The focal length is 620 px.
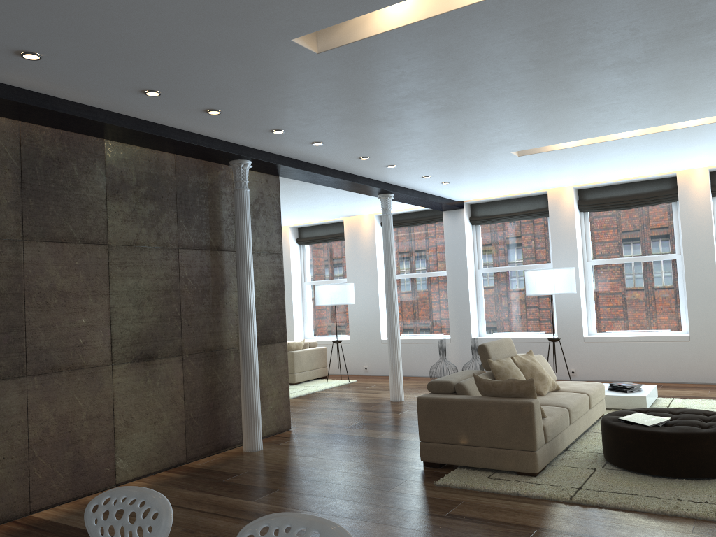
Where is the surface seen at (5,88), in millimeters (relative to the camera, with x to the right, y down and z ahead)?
(-2356, -1203, 4141)

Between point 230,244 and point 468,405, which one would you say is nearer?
point 468,405

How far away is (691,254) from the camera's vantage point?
8.76 metres

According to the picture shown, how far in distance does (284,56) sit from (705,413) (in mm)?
4323

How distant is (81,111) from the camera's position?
4606mm

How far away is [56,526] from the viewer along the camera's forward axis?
4225 mm

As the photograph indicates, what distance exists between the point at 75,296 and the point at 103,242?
1.70 feet

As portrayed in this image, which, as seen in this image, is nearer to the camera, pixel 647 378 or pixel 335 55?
pixel 335 55

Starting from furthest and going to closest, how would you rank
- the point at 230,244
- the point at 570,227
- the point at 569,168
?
the point at 570,227, the point at 569,168, the point at 230,244

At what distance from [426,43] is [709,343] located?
6.99 meters

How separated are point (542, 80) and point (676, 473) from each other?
3022mm

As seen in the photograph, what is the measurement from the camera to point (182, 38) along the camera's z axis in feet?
11.8

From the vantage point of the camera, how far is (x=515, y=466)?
477 cm

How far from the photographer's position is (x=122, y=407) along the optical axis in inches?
205

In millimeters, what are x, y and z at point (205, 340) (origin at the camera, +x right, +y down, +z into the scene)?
(-1483, 706, 6047)

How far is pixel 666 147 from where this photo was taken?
7.14 meters

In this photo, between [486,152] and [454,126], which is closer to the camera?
[454,126]

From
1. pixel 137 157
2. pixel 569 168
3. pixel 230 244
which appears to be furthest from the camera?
pixel 569 168

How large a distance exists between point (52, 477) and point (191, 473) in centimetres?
115

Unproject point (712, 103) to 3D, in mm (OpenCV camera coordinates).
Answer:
(3142, -1458, 5491)

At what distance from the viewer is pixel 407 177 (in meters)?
8.11

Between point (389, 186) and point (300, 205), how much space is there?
2069mm

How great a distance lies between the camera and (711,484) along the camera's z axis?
170 inches
